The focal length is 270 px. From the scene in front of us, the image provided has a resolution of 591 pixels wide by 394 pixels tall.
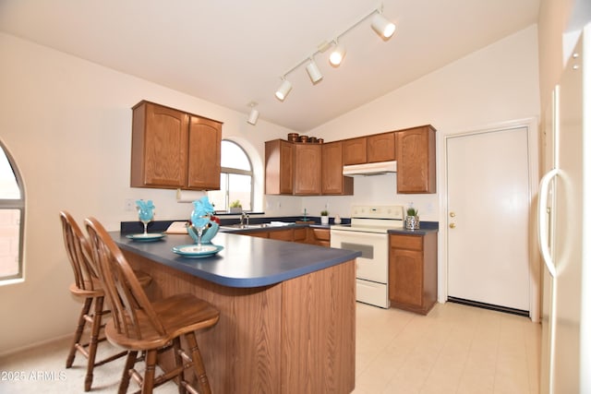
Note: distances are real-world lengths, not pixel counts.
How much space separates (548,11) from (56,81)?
3.98 meters

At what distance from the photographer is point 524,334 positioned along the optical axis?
8.22ft

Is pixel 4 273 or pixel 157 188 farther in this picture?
pixel 157 188

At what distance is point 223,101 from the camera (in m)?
3.49

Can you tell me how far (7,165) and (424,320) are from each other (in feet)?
13.0

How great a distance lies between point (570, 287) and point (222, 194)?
11.6ft

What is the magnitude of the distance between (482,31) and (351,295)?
3.10 metres

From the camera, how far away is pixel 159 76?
2.82m

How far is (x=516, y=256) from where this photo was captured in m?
2.99

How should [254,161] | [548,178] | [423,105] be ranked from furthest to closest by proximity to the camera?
[254,161]
[423,105]
[548,178]

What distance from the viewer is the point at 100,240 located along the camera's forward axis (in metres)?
1.06

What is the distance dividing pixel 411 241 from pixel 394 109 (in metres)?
1.87

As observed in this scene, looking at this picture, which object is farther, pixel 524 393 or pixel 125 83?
pixel 125 83

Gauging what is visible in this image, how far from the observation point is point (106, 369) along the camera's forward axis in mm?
1906

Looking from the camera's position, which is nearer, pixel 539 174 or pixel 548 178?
pixel 548 178

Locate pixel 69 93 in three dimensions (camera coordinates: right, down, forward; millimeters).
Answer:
(-1969, -902, 2395)

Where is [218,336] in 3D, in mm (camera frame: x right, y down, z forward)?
(-402, 727, 1431)

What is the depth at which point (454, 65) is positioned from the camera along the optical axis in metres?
3.37

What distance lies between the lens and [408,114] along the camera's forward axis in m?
3.68

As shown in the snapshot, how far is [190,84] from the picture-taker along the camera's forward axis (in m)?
3.02

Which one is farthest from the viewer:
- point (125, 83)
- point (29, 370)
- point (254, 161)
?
point (254, 161)

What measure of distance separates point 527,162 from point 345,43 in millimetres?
2298

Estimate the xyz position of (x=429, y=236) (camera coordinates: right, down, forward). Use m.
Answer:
(1.54, 0.46, 3.15)
